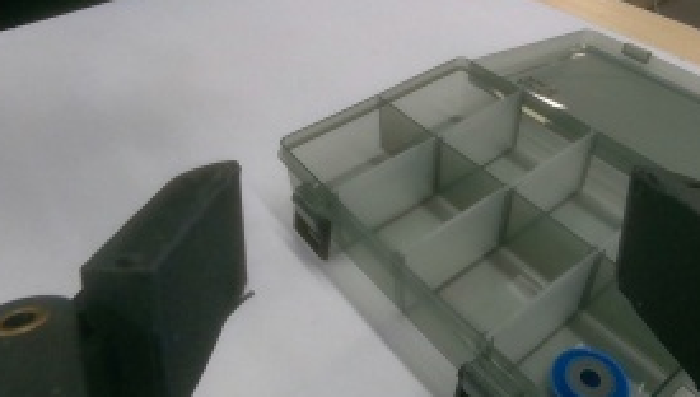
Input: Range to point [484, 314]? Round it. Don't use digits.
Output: Twenty-five centimetres.
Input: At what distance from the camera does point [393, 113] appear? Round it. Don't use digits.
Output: Thirty centimetres.
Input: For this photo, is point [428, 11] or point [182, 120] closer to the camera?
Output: Point [182, 120].
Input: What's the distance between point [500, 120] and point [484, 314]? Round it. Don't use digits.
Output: Eleven centimetres.
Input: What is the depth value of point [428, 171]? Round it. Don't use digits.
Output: Twenty-eight centimetres.
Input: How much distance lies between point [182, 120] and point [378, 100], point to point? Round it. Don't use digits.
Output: Fourteen centimetres.
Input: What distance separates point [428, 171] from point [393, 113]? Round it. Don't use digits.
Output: Four centimetres.
